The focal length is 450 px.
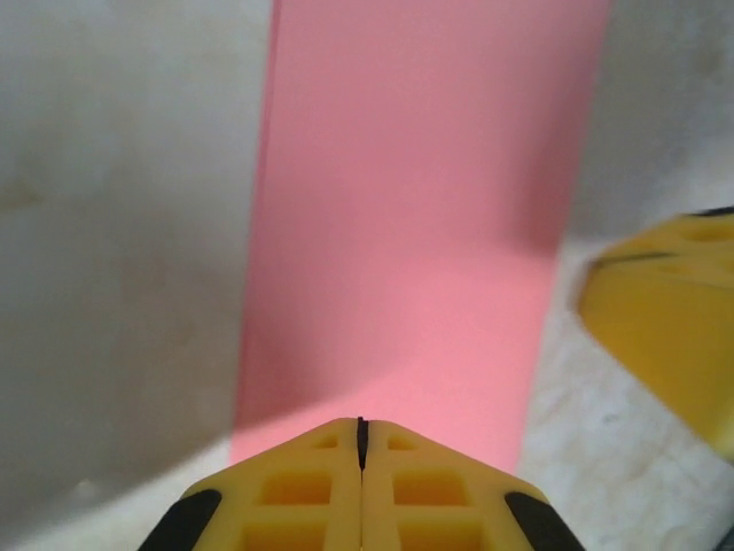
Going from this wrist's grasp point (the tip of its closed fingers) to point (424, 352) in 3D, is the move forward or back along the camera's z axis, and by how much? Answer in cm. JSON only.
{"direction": "forward", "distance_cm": 3.1}

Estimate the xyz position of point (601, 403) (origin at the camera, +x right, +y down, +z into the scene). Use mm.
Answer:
(104, 53, 191)

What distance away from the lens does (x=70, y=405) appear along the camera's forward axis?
79 millimetres

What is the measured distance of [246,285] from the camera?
0.092 meters

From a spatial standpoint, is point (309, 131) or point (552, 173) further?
point (552, 173)

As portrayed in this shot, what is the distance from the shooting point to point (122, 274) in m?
0.079

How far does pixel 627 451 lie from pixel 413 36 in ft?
0.717

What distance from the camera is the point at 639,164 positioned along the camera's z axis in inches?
6.48

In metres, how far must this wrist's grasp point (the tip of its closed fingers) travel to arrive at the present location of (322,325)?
0.028

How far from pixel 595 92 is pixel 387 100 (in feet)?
0.267

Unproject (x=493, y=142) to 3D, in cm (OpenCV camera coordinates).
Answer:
(3.6, -3.7, 12.1)

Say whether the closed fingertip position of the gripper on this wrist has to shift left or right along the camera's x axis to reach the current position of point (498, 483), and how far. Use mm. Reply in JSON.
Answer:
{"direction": "right", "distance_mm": 20}

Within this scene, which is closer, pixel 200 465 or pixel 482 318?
pixel 200 465

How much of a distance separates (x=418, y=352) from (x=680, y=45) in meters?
0.150

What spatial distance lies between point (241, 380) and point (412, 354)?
1.87 inches

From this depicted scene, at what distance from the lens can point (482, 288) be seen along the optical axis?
0.433 ft

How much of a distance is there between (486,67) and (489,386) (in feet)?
0.308

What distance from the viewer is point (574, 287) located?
6.25 inches

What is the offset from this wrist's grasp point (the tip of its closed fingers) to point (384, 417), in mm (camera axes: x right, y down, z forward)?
(6, 3, 28)

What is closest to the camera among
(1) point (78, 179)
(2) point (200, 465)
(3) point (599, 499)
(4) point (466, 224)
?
(1) point (78, 179)

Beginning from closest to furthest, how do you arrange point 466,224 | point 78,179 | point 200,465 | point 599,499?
point 78,179
point 200,465
point 466,224
point 599,499

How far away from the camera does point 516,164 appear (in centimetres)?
12.8

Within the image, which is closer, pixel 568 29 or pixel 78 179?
pixel 78 179

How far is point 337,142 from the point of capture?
0.315 feet

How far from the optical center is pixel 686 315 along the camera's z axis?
0.277 ft

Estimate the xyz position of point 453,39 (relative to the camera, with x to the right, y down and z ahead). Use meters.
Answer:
(0.022, -0.057, 0.106)

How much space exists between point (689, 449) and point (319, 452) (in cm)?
29.3
